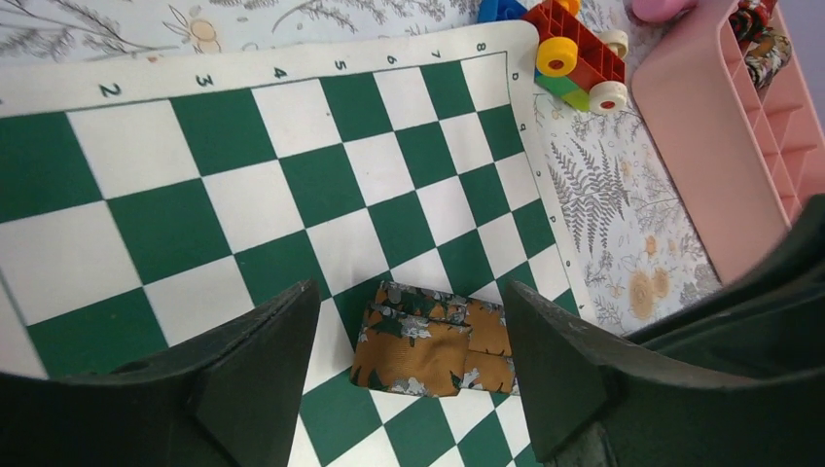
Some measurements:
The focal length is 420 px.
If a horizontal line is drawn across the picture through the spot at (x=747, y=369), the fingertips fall above it.
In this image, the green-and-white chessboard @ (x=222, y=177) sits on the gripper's left.
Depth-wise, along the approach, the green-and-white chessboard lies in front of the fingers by 0.062 meters.
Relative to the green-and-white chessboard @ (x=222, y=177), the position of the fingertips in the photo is lower.
